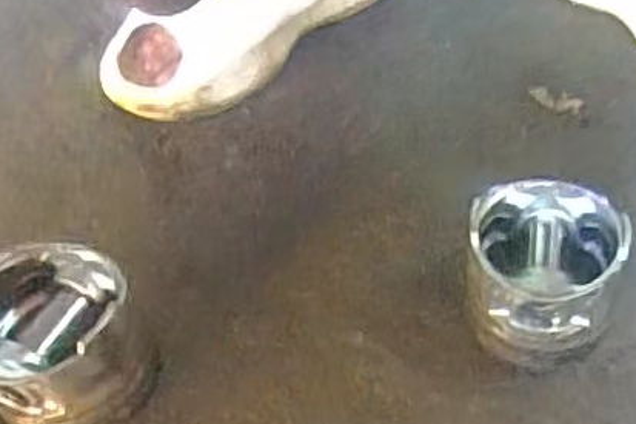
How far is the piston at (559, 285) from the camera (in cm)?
58.2
